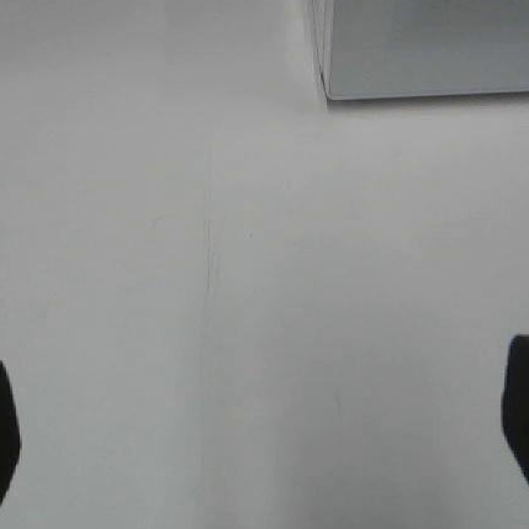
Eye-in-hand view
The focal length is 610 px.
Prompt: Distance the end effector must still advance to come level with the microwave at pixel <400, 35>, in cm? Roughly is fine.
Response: About 35 cm.

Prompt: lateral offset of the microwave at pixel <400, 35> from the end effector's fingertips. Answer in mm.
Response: 102 mm to the right, roughly.

